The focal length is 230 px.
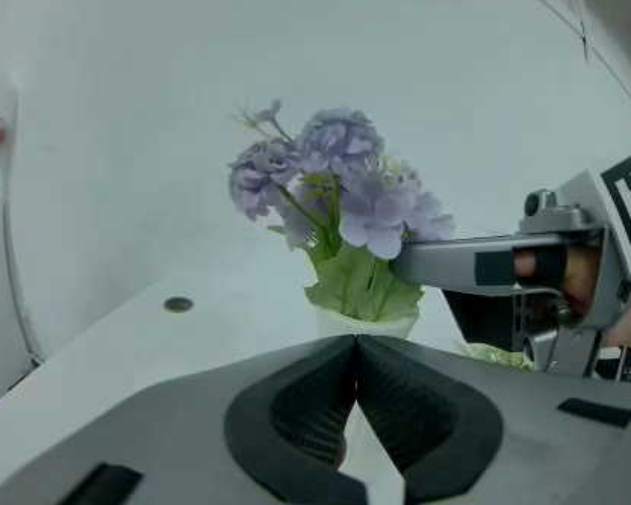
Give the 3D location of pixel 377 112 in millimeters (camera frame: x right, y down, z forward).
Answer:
(159, -379, 531)

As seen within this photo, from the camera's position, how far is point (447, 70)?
49.4 cm

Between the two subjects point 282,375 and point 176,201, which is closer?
point 282,375

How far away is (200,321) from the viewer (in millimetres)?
509

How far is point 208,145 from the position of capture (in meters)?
0.554

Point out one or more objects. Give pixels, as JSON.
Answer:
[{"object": "white vase", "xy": [363, 327]}]

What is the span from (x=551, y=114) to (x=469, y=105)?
452mm

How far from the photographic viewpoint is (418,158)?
56.0 centimetres

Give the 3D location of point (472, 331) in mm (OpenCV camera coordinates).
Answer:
(122, 67, 152)

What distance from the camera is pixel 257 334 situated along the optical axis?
511 millimetres

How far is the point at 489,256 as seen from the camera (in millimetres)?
105

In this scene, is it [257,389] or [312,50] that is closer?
[257,389]

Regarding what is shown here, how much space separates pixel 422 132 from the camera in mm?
542

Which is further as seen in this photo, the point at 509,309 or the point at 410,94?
the point at 410,94

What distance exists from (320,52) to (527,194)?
83.2 centimetres

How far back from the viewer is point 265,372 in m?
0.076

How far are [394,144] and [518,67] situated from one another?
650mm

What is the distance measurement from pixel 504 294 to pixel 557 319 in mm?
53
